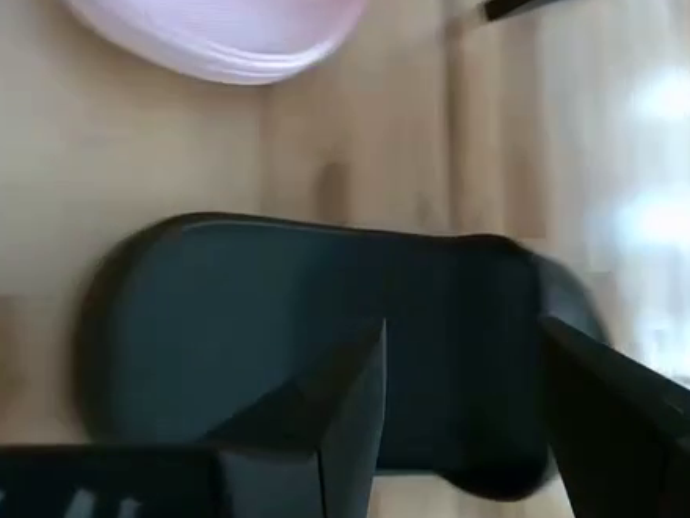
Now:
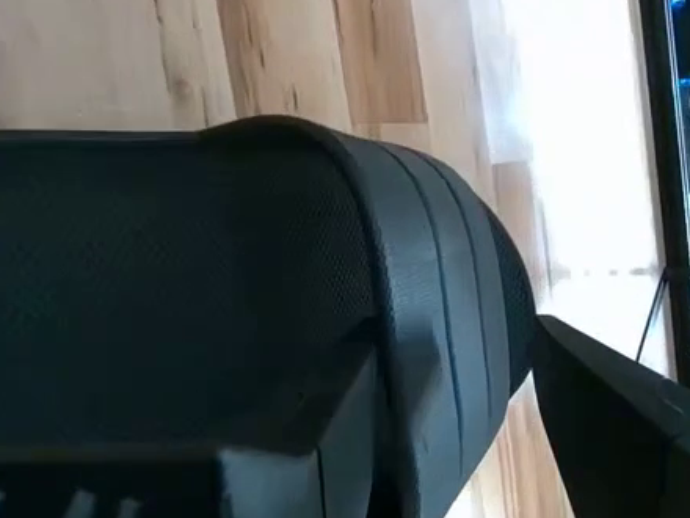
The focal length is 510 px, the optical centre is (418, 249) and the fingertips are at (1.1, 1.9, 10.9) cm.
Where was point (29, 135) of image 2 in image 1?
[365, 234]
